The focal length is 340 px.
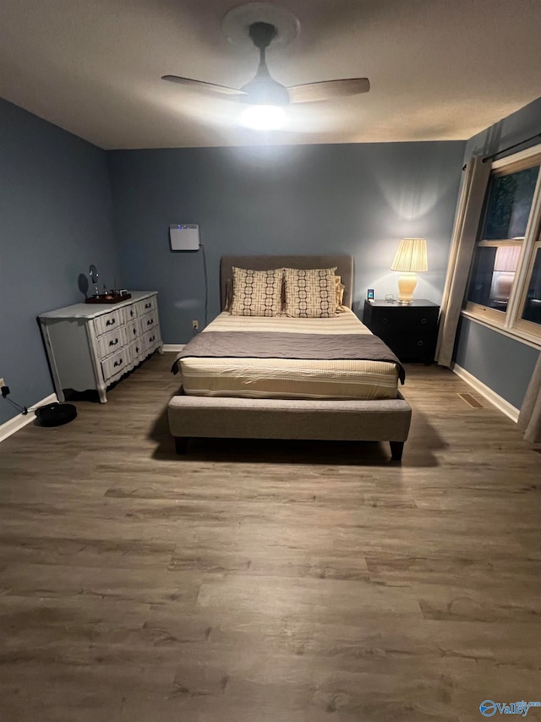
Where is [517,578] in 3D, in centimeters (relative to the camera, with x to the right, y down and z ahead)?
(106, 94, 146)

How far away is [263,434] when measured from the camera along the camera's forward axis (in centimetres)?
221

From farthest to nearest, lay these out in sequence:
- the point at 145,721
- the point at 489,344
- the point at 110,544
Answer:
the point at 489,344
the point at 110,544
the point at 145,721

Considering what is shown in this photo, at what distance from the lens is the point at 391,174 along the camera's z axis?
12.2 ft

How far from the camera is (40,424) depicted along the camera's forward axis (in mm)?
2676

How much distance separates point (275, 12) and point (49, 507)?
2682 mm

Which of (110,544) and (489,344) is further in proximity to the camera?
(489,344)

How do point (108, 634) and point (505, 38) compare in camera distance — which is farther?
point (505, 38)

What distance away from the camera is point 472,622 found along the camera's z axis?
1300 mm

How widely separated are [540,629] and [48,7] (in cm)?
326

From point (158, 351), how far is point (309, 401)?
2.80 metres

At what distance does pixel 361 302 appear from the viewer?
13.6 feet

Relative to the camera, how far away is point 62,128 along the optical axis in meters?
3.10

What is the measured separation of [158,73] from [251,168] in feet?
6.07

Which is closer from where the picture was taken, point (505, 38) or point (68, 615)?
point (68, 615)

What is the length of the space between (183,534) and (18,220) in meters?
2.63

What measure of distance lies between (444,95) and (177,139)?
2459 millimetres

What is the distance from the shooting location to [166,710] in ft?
3.50

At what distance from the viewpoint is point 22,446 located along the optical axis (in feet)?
7.93

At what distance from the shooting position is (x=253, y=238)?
4.06m

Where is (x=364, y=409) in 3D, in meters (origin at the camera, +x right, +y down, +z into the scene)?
(0.59, 0.30, 2.12)

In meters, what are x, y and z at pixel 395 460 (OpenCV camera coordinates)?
(0.82, 0.65, 2.24)

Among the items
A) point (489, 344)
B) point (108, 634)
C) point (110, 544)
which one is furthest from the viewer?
point (489, 344)
